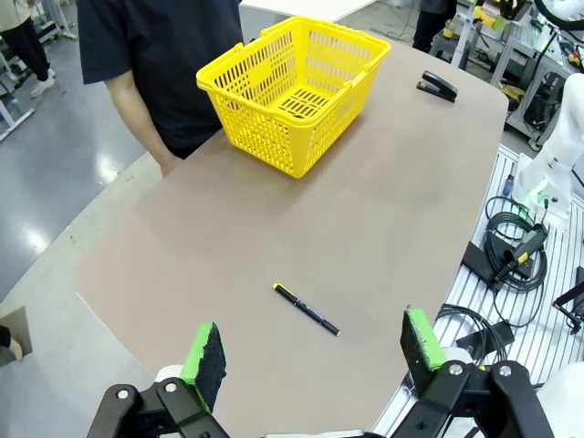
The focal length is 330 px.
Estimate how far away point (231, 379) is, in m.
0.47
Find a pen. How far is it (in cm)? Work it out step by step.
Position in the image: (306, 309)
Opposite edges: (275, 285), (337, 334)
Size in the image = √((337 - 275)² + (334 - 285)²) = 79 px
Physical size ≈ 13.0 cm
Distance from the camera = focal length × physical size / size in the image = 330 × 13.0 / 79 = 54.3 cm
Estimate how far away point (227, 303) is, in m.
0.53
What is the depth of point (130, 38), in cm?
58.3
